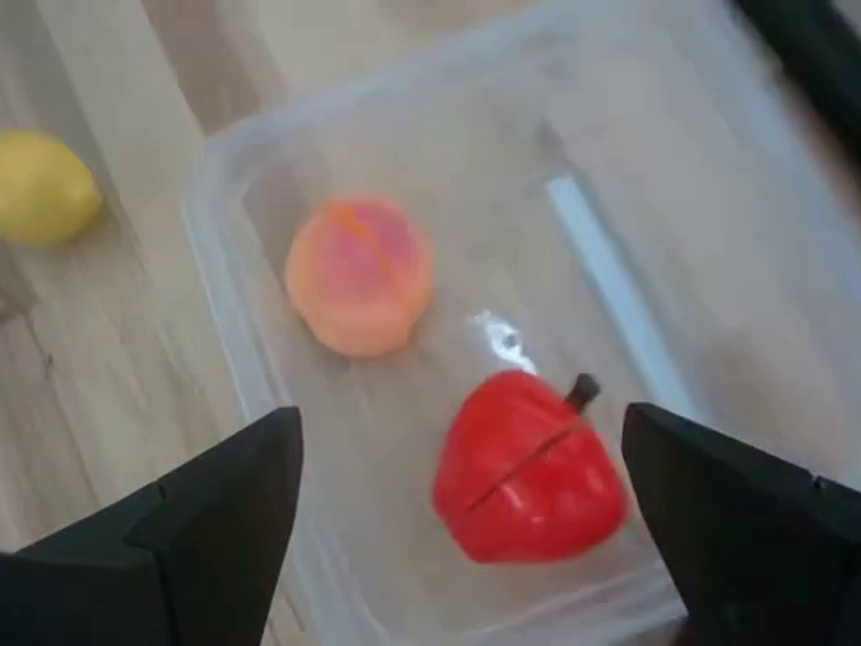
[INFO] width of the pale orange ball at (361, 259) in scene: 49 mm
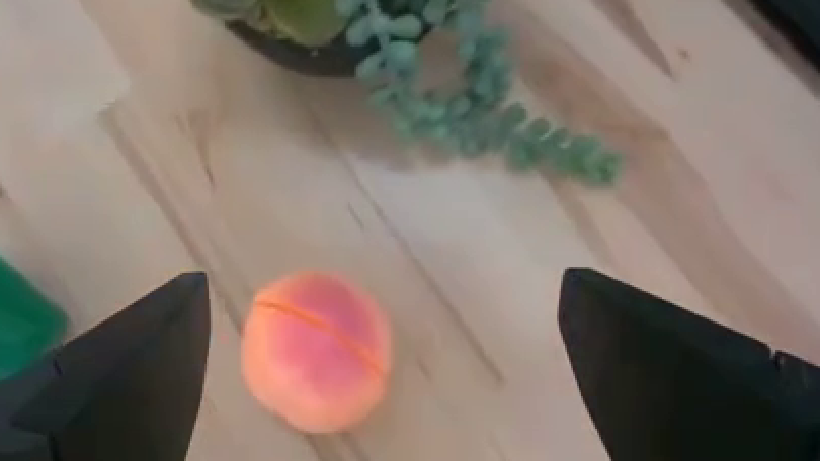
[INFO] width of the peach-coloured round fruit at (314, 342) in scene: 49 mm
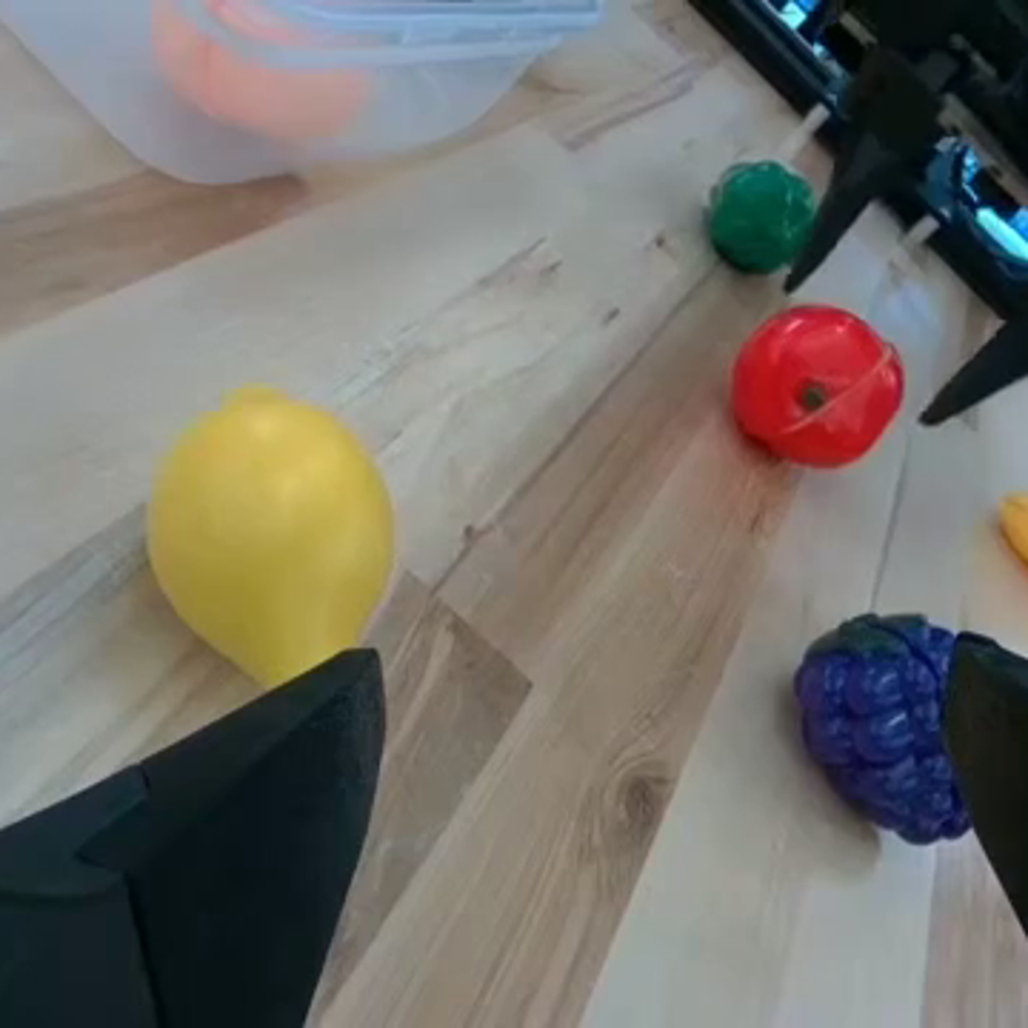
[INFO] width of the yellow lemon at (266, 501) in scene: 44 mm
